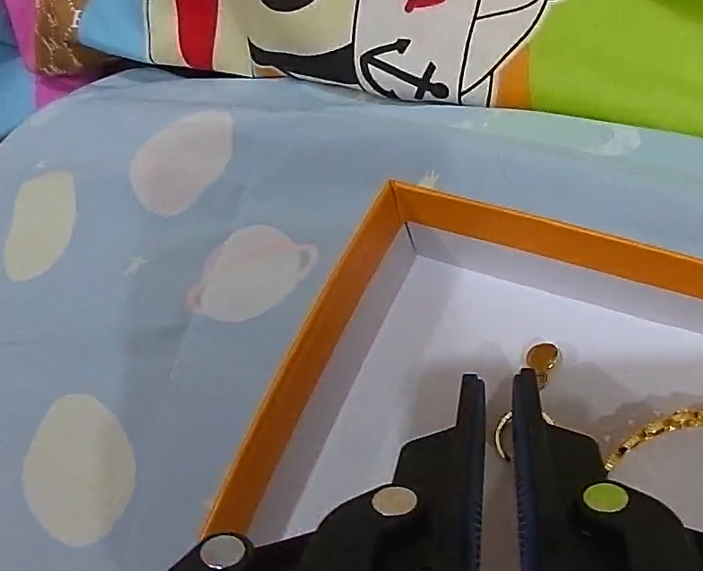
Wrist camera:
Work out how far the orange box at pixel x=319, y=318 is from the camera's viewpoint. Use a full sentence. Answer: The photo places the orange box at pixel x=319, y=318 at a depth of 12.6 cm.
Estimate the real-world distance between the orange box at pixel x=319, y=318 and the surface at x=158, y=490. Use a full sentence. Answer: The segment joining the orange box at pixel x=319, y=318 and the surface at x=158, y=490 has a length of 7.3 cm.
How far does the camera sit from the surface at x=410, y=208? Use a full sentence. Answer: The surface at x=410, y=208 lies at roughly 13.8 cm from the camera.
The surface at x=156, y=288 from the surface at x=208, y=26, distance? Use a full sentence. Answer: The surface at x=208, y=26 lies at a distance from the surface at x=156, y=288 of about 14.4 cm.
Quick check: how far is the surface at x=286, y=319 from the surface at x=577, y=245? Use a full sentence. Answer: The real-world distance between the surface at x=286, y=319 and the surface at x=577, y=245 is approximately 8.2 cm.
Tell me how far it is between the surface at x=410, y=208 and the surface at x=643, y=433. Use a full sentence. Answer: The distance of the surface at x=410, y=208 from the surface at x=643, y=433 is about 7.9 cm.
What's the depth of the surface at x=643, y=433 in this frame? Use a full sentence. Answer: Measured from the camera, the surface at x=643, y=433 is 11.2 cm away.
